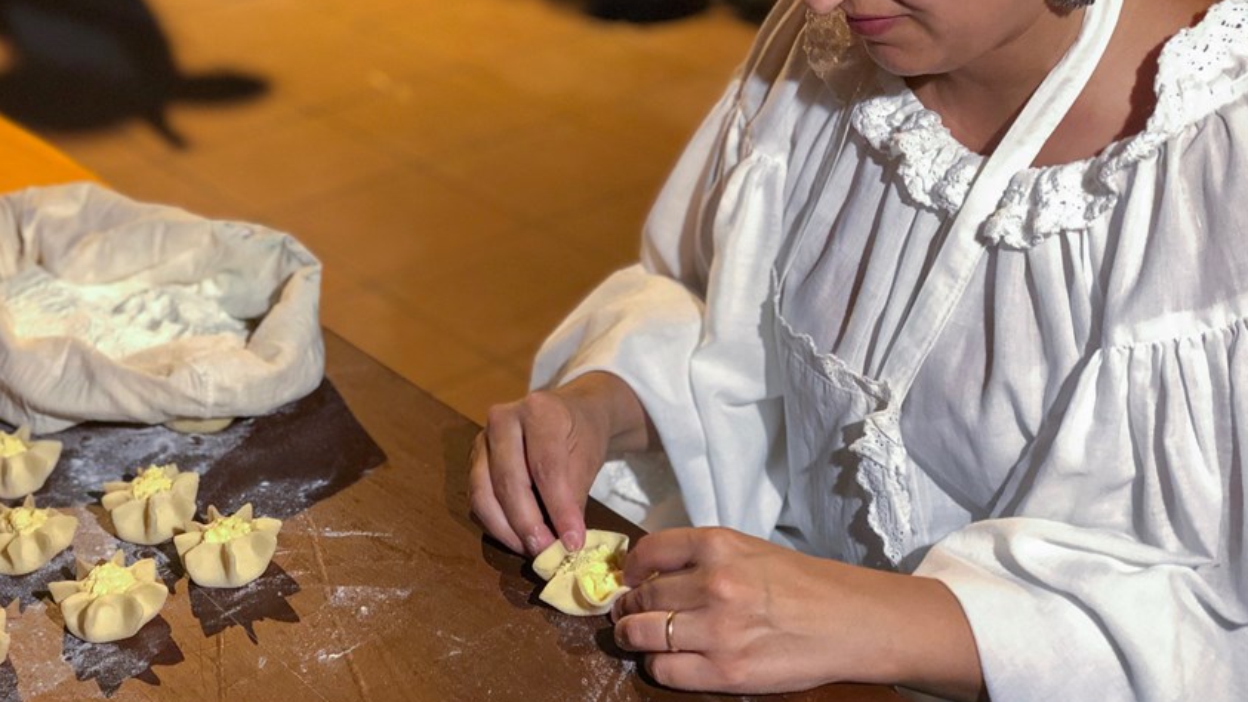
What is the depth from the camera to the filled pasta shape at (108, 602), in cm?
129.1
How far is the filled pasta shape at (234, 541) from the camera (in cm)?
135.4
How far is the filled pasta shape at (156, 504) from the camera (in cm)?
141.0
